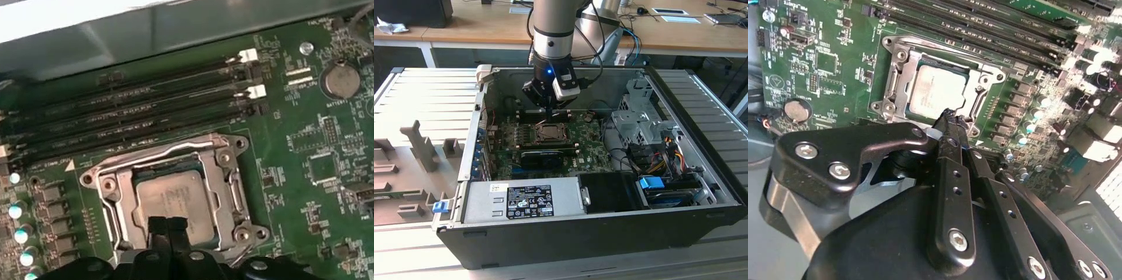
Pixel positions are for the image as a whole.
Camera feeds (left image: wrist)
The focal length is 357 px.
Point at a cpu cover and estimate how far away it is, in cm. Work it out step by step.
Location: (228, 186)
Edges: (107, 224), (244, 193)
Span in pixels = √((244 - 107)² + (224 - 193)²) = 140 px
Real span ≈ 8.3 cm
Distance = focal length × real span / span in pixels = 357 × 8.3 / 140 = 21.2 cm
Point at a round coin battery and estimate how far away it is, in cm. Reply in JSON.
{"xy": [342, 79], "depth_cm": 20.6}
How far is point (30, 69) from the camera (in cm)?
19.3
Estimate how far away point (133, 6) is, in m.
0.07
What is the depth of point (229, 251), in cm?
20.7
